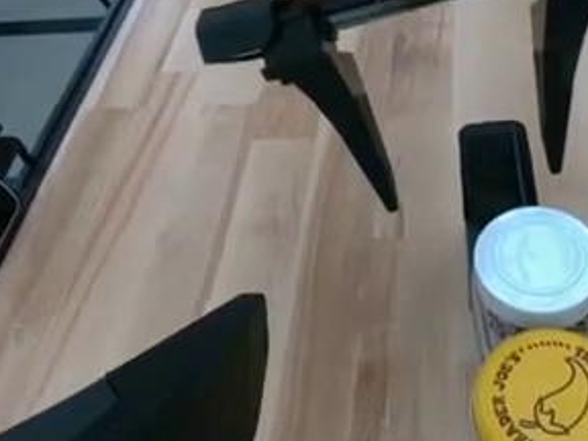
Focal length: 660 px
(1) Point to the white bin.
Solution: I don't see any white bin in this image.
(2) Please compute the straight-line distance between the surface at column 501, row 84 and the surface at column 368, row 337. [mm]
Solution: approximately 201 millimeters
(3) Give me the depth of the surface at column 491, row 150. [mm]
Solution: approximately 288 millimeters
(4) Where in the image do you see the yellow-topped jar, and how far from the camera (in mm)?
Solution: column 552, row 409, 186 millimeters
